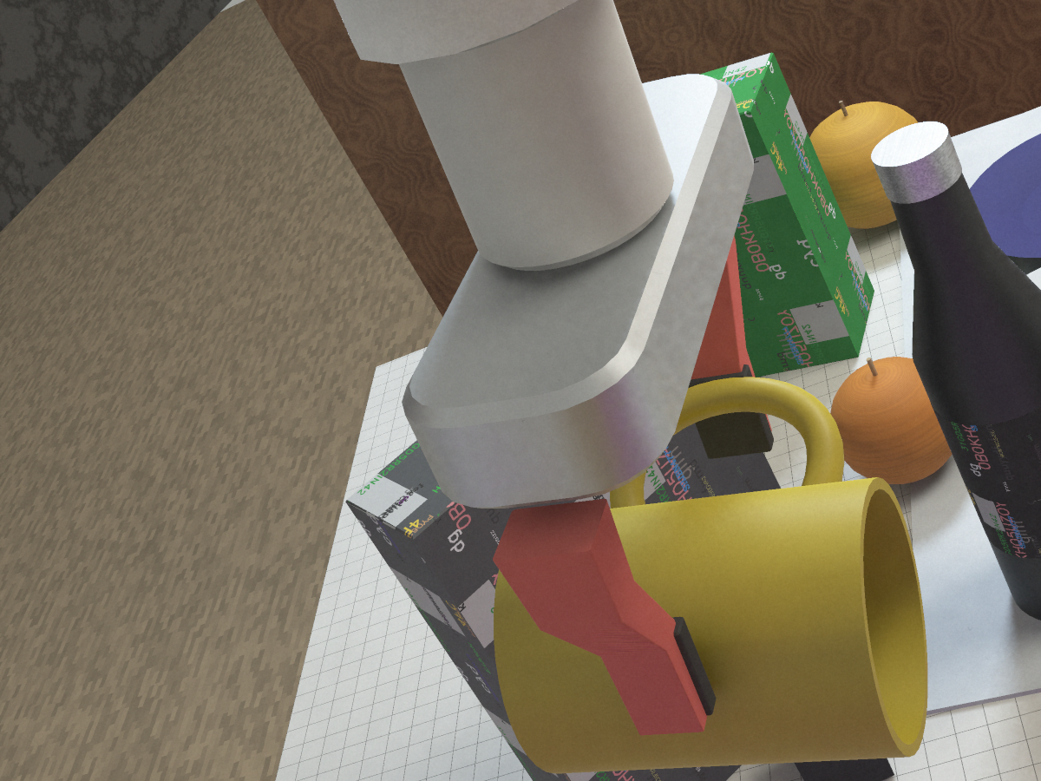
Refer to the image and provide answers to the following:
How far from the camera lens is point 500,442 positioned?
333 mm

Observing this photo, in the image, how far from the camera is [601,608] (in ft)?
1.14

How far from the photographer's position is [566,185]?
355 millimetres

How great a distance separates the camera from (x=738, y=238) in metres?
0.92

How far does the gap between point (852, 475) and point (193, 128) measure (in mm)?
3906

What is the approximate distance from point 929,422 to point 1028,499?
5.05 inches

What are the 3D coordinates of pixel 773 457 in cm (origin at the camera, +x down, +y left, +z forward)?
(3.7, -14.0, 91.0)

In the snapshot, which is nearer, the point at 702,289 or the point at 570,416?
the point at 570,416

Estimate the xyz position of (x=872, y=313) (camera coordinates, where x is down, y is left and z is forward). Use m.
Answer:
(-0.046, -0.210, 0.978)

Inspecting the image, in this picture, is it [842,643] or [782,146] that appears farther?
[782,146]

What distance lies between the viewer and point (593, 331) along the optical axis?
1.115 ft

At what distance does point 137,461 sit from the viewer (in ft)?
9.77

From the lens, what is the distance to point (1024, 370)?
64.2 centimetres

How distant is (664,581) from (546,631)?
60mm

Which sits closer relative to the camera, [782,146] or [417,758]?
[417,758]

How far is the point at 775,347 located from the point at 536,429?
0.65m

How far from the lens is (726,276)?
461 millimetres
